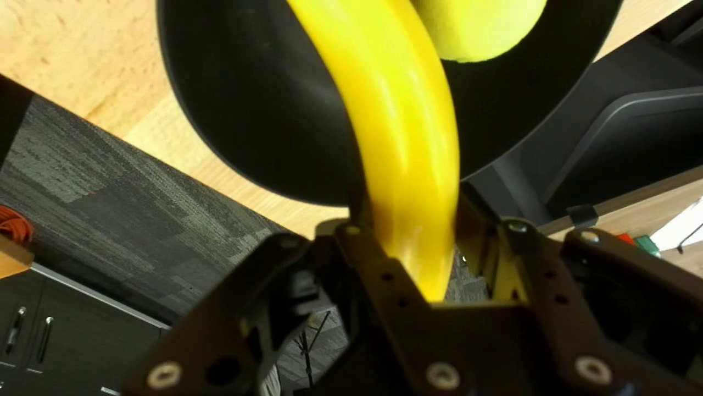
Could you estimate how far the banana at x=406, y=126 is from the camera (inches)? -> 5.2 inches.
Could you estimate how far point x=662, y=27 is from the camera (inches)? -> 46.7 inches.
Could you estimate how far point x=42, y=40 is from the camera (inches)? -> 7.1 inches.
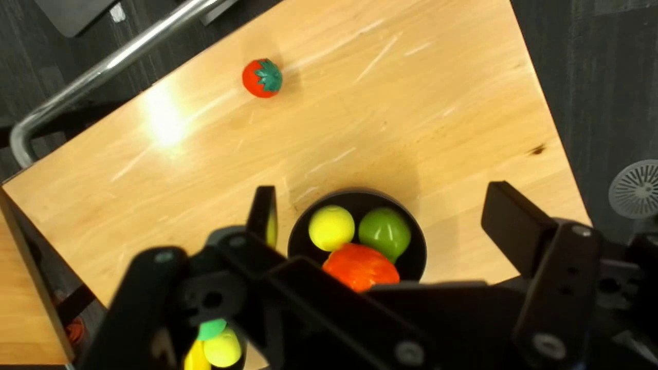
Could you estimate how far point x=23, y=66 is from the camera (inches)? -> 53.2 inches.
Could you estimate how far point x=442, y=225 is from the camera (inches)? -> 19.4 inches.
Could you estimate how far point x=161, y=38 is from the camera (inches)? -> 18.9 inches.
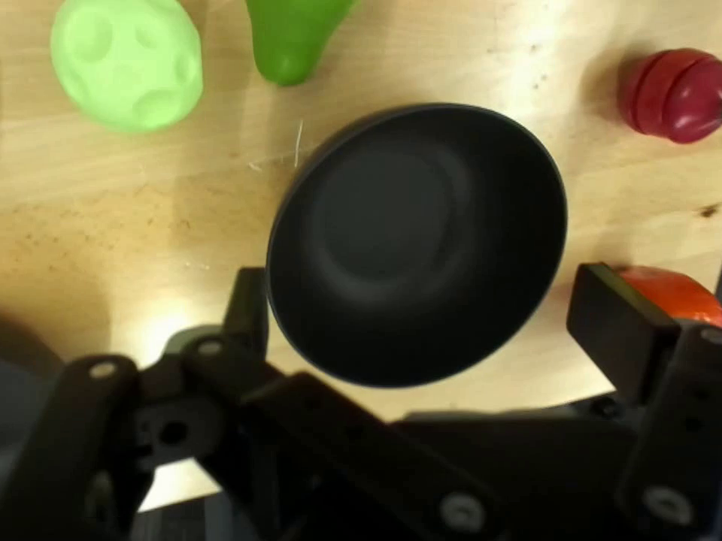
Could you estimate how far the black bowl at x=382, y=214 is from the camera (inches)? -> 13.4 inches.
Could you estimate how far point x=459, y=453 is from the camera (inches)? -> 3.0 inches.
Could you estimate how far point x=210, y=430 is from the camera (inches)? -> 4.5 inches.
